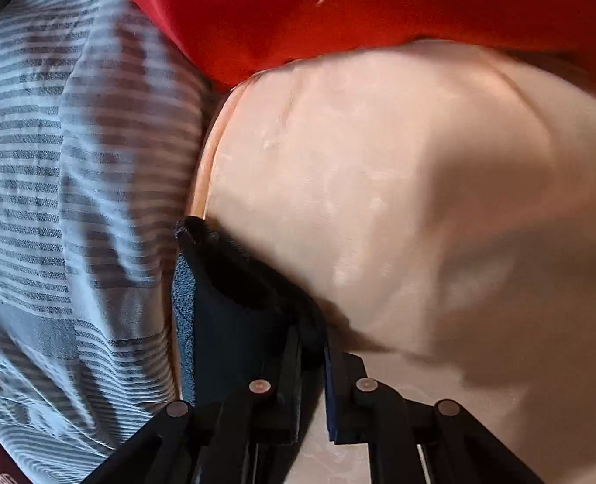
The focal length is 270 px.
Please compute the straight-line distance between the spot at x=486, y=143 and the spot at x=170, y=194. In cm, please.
23.8 centimeters.
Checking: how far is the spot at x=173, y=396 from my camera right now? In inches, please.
12.0 inches.
